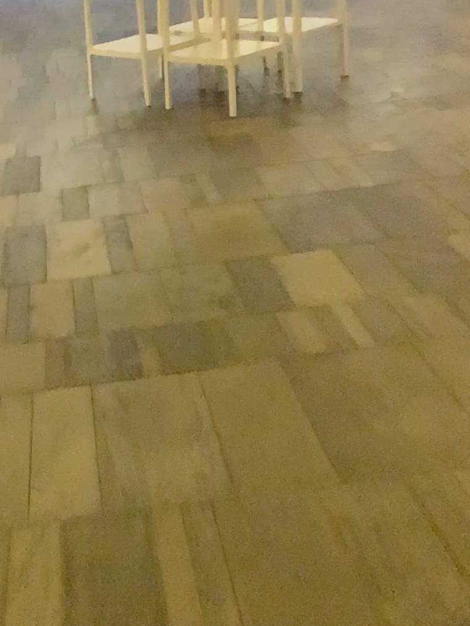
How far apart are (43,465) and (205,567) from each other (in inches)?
21.2

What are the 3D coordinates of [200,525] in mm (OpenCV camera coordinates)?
(-68, 424, 1941)

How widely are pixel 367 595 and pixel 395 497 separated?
1.01 feet

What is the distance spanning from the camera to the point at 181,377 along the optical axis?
2529mm

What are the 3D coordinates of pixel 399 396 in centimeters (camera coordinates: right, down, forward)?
(39, 20, 238)

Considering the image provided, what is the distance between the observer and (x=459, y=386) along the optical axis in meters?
2.40

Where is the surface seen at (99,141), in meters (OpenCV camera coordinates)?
(-0.67, -0.84, 4.81)

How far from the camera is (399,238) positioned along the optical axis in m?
3.37

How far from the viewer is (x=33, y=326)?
2.87m

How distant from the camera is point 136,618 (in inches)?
66.8

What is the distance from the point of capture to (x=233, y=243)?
343 centimetres

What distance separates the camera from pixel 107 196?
13.1ft

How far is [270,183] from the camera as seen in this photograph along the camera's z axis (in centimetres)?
405

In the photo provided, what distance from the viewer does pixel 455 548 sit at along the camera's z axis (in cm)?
184
